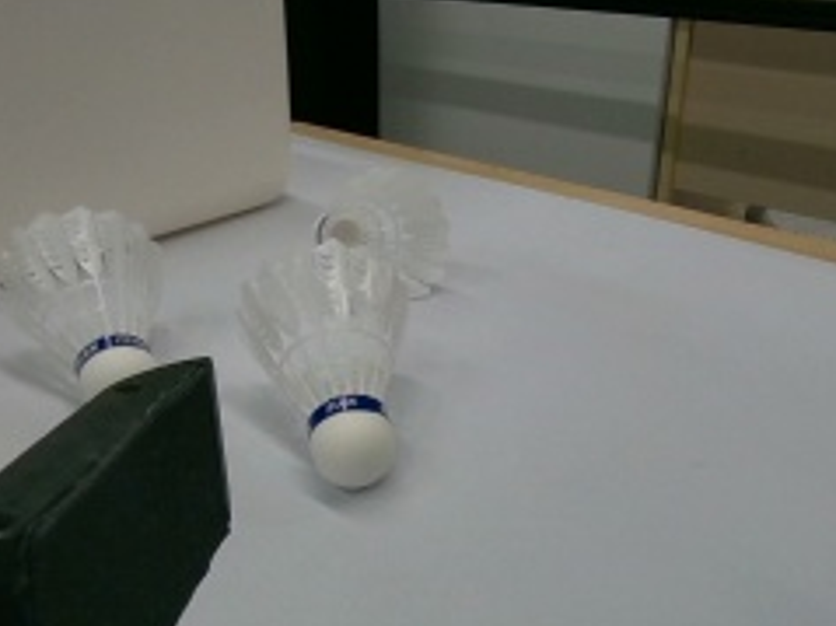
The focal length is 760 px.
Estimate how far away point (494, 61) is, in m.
1.652
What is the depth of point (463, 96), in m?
1.725
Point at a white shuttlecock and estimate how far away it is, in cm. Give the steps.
Pixel: (78, 278)
Edge pixels: (33, 225), (152, 354)
Size in pixels = √((152 − 33)² + (354 − 225)²) = 176 px
Real size ≈ 6.7 cm
Depth = focal length × real size ÷ size in pixels = 760 × 6.7 ÷ 176 = 28.9 cm
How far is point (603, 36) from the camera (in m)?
1.506
